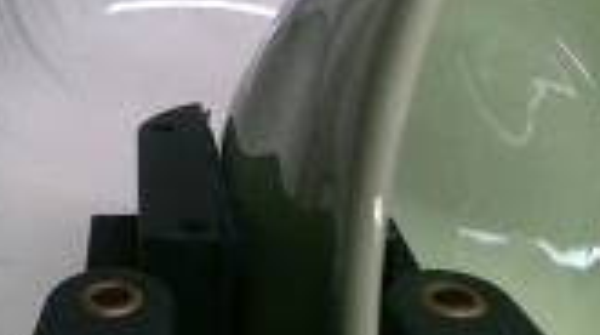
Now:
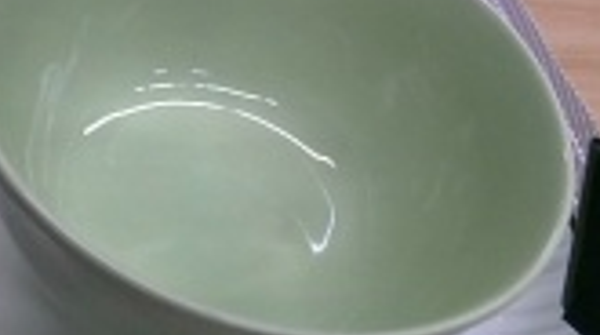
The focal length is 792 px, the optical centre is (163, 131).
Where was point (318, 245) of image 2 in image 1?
hidden
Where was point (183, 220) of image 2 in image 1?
hidden
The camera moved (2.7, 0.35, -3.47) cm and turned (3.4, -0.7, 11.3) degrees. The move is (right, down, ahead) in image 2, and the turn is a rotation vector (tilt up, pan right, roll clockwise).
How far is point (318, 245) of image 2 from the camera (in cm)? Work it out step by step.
Match in image 1: hidden, so can't triangulate
Depth ≈ 20.4 cm
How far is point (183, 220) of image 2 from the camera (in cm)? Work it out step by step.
Match in image 1: hidden, so can't triangulate
Depth ≈ 20.8 cm
